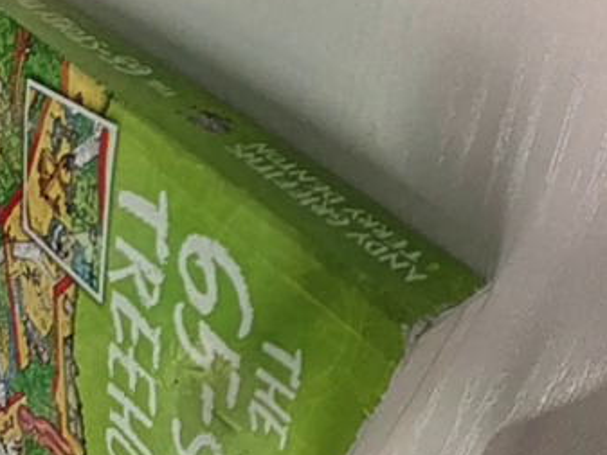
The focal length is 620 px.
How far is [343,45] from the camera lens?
103 mm

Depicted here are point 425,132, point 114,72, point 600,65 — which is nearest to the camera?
point 600,65

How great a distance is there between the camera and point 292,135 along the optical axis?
4.51 inches

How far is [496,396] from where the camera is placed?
0.319 ft

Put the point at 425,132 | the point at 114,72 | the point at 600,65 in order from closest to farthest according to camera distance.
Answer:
the point at 600,65 < the point at 425,132 < the point at 114,72

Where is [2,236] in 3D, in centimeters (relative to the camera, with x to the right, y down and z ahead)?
(-8.1, 0.2, 15.4)

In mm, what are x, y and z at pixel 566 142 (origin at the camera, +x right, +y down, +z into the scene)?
(37, -12, 82)

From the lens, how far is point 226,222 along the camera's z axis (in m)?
0.095

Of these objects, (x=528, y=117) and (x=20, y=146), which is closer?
(x=528, y=117)

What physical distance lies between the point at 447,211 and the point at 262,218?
30mm

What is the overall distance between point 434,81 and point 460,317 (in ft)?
0.119

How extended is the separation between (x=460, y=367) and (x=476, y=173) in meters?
0.033

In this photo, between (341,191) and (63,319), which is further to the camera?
(63,319)

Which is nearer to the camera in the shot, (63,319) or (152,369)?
(152,369)

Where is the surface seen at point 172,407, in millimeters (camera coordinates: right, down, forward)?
(-25, 35, 115)

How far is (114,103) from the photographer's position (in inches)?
4.28

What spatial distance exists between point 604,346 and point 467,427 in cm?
3.0

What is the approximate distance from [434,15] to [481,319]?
4.8 centimetres

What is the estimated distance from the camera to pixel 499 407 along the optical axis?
9.7 cm

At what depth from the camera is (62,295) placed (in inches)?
5.36

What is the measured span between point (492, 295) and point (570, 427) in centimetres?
2.5

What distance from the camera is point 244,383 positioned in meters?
0.100

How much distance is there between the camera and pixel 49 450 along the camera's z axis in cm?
16.1
